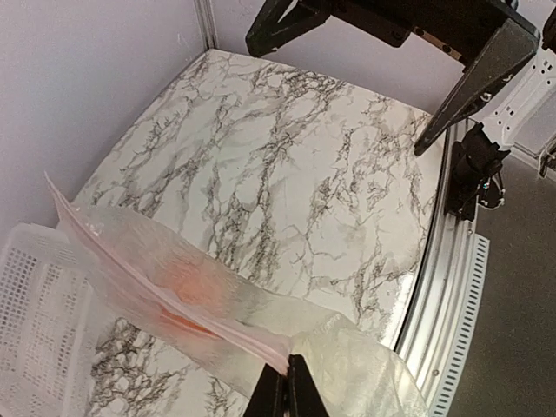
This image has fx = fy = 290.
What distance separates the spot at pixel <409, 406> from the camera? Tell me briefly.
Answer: 36.0 cm from the camera.
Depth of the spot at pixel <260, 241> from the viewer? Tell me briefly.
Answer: I'd say 50.1 cm.
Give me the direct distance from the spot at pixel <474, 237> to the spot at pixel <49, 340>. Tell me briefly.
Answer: It comes to 86.2 cm.
